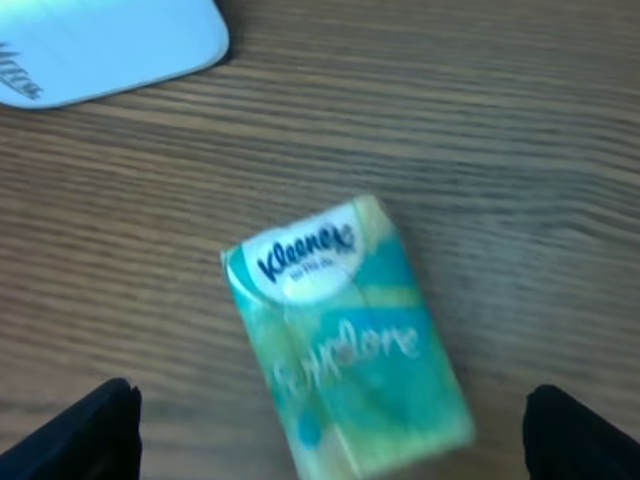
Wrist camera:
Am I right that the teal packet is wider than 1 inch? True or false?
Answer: True
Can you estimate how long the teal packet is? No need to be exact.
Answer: Roughly 3 inches at its longest.
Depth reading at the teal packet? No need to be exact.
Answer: The teal packet sits about 6 inches away.
